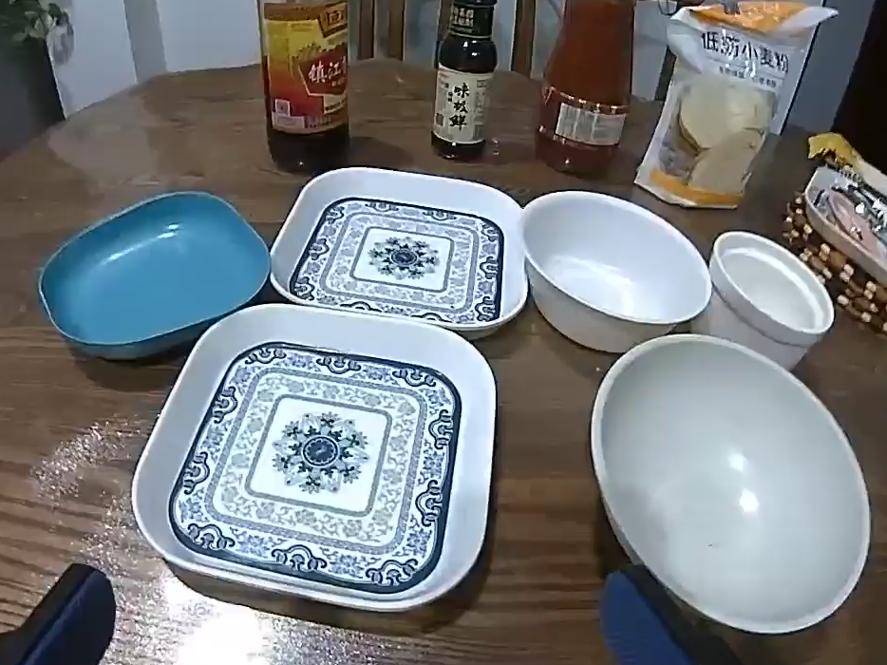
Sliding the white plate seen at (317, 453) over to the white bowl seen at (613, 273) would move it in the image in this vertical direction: up.
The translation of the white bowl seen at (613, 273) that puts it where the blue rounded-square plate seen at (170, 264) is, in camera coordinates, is 28.0 cm to the left, 0.5 cm up and 0.5 cm forward.
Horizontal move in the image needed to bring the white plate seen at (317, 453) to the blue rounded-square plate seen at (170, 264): left.
